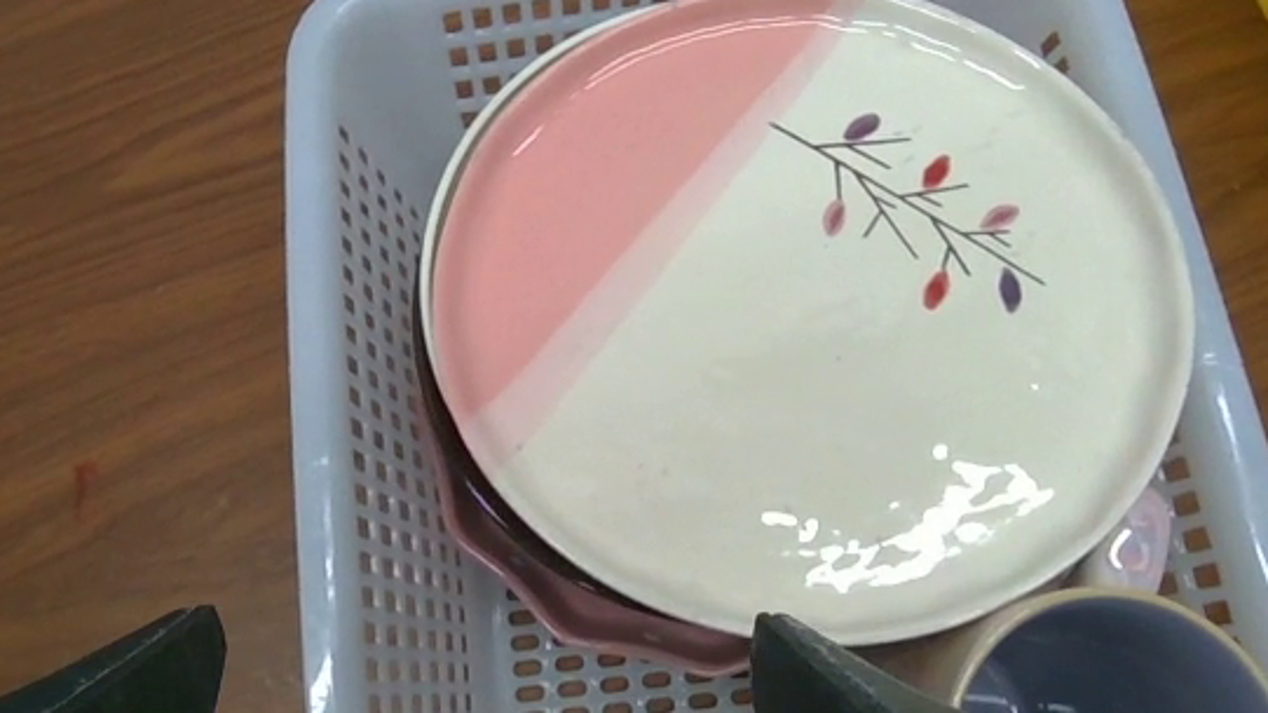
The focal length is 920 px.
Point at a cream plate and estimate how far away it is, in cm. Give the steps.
Location: (807, 303)
Endpoints: (426, 278), (1192, 343)
Span in pixels = √((1192 - 426)² + (343 - 278)²) = 769 px
Actual span ≈ 21.1 cm
Distance = focal length · actual span / span in pixels = 920 · 21.1 / 769 = 25.2 cm
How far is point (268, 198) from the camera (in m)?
0.404
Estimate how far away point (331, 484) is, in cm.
26.0
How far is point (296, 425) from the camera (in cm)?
26.3
